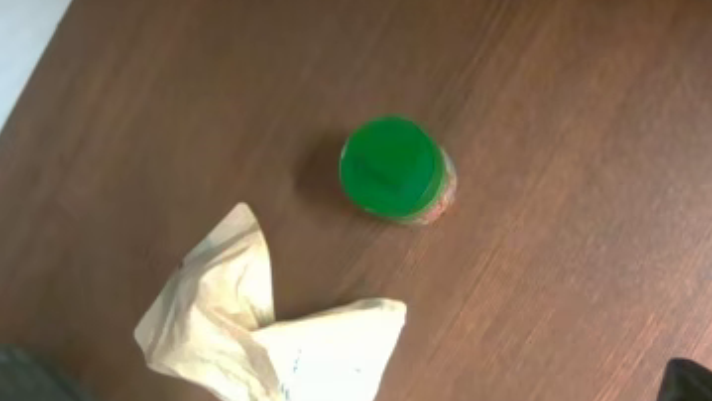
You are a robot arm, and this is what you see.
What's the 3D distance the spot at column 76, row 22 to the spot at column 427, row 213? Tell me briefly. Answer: Just about 0.431 m.
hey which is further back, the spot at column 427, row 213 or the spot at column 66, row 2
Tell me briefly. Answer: The spot at column 66, row 2 sits farther back.
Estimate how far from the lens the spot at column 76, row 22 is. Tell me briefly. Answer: Looks like 0.641 m.
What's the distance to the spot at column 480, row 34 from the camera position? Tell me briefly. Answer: The spot at column 480, row 34 sits about 0.502 m away.
